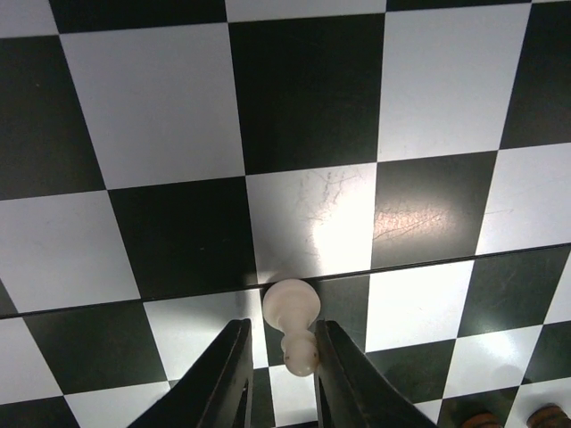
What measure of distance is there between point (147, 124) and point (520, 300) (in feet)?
0.40

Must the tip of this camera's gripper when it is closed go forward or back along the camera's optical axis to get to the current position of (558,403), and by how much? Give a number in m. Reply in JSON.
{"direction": "forward", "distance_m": 0.046}

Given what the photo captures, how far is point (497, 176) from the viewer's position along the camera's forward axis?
89mm

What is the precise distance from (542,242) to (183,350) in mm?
110

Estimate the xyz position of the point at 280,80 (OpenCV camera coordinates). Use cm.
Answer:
(0.0, -2.8, 7.3)

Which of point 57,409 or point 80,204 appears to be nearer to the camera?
point 80,204

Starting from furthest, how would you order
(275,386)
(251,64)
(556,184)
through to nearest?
(275,386)
(556,184)
(251,64)

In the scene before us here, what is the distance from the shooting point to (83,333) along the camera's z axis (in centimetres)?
9.6

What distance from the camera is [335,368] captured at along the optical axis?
67mm

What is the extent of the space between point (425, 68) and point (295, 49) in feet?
0.09

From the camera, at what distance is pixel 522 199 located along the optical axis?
3.68 inches

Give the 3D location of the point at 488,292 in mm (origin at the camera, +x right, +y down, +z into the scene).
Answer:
(64, 24, 108)

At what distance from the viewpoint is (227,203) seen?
8.4cm

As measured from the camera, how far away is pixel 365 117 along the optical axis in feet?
0.26

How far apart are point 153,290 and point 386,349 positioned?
0.247 feet

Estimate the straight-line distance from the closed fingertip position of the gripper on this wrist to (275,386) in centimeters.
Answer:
2.9

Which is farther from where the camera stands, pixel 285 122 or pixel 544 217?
pixel 544 217

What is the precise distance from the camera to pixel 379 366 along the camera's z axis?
11.6cm

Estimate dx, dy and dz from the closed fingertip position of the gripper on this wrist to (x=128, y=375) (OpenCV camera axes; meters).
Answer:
(-0.047, 0.014, 0.010)

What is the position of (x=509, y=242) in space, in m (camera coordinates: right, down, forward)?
(0.066, 0.008, 0.100)

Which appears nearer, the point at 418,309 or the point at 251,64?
the point at 251,64

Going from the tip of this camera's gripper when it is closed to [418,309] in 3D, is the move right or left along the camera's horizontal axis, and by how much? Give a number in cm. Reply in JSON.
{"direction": "right", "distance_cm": 4.1}

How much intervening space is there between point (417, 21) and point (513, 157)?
4.3cm

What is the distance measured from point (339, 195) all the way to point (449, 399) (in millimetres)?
99

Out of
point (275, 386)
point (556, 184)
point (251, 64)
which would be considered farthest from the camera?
point (275, 386)

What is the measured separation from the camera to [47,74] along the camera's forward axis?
0.07 meters

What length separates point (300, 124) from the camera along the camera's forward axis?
0.08 m
